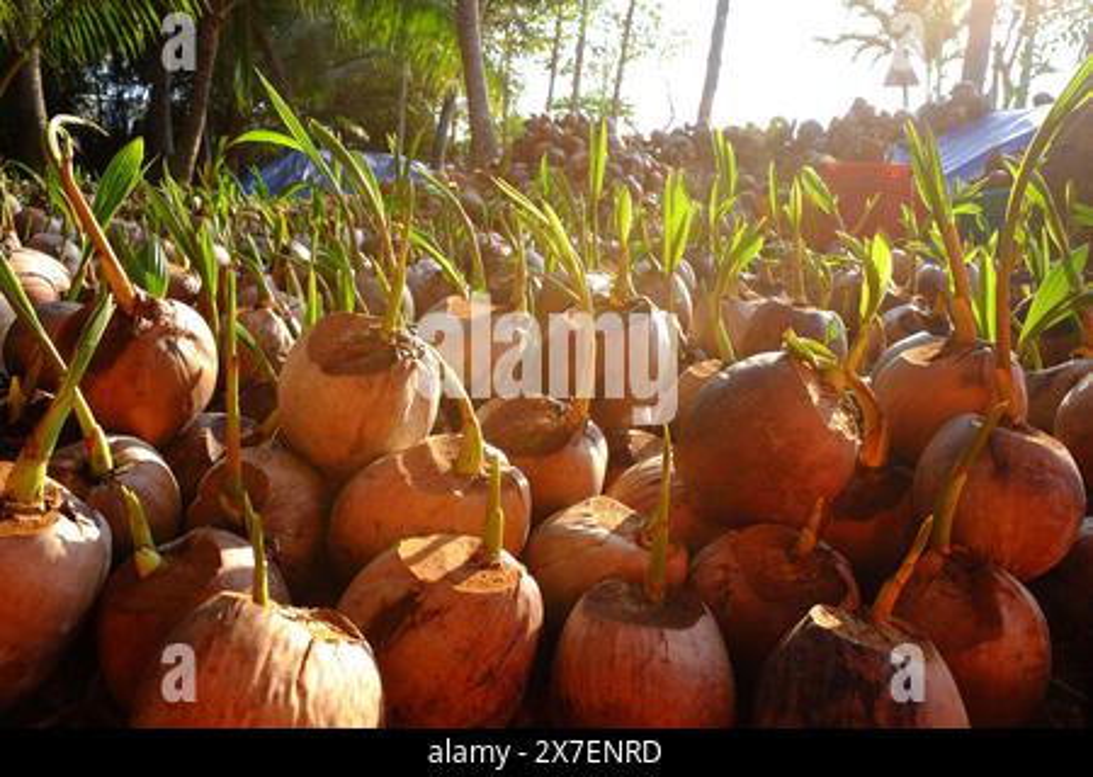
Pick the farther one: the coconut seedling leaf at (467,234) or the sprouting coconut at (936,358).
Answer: The coconut seedling leaf.
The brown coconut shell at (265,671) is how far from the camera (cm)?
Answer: 116 cm.
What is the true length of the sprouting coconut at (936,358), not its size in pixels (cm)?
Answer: 35 cm.
